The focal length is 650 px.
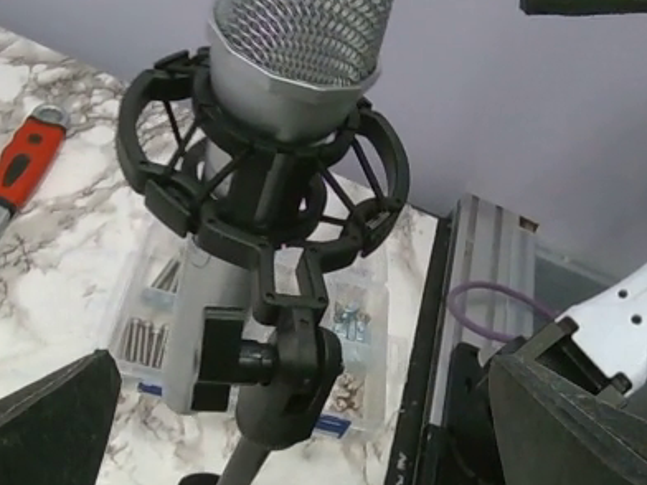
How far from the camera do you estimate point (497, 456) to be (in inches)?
17.97

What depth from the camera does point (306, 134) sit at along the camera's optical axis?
0.614ft

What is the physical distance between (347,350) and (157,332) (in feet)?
0.492

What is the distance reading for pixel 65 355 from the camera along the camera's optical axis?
450mm

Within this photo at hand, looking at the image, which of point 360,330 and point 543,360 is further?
point 360,330

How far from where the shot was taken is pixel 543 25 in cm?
57.6

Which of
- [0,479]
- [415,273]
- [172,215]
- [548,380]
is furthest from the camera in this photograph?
[415,273]

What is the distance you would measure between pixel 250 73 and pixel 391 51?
48.3 cm

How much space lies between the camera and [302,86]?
0.170 metres

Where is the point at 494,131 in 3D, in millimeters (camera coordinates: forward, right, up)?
(655, 172, 111)

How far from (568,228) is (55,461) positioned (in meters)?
0.678

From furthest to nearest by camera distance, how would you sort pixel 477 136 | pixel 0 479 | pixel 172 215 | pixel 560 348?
1. pixel 477 136
2. pixel 560 348
3. pixel 172 215
4. pixel 0 479

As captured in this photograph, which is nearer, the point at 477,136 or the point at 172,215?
the point at 172,215

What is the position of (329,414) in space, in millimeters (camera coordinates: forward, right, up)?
(438, 4, -119)

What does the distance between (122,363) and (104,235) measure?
0.124 metres

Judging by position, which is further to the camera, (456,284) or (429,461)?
(456,284)

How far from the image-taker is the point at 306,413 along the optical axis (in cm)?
15.9

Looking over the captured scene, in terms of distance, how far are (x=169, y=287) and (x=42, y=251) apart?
100 millimetres

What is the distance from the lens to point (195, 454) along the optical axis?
17.00 inches

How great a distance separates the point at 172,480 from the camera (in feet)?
1.361

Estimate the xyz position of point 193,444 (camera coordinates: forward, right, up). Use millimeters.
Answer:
(436, -89, -139)

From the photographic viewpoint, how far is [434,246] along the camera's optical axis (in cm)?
65.8
